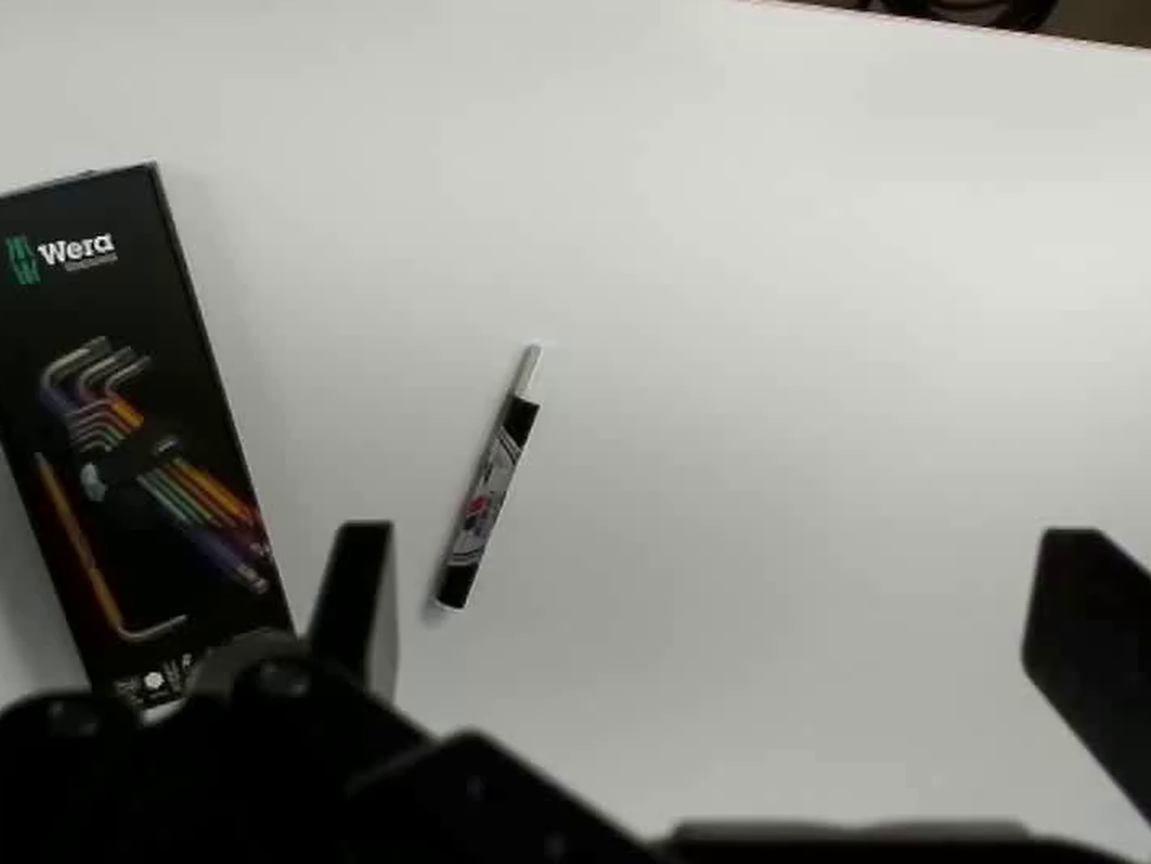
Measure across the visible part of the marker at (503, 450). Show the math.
Actual span ≈ 14.3 cm
Edge pixels: (445, 606), (541, 349)
Span in the image = √((541 - 445)² + (606 - 349)²) = 274 px
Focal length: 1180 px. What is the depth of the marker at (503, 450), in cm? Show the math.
Depth = focal length × actual span / span in the image = 1180 × 14.3 / 274 = 61.6 cm
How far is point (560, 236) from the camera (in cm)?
59.0
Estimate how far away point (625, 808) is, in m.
0.690
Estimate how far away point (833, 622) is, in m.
0.694
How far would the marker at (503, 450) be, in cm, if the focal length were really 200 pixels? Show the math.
Depth = focal length × actual span / span in the image = 200 × 14.3 / 274 = 10.4 cm
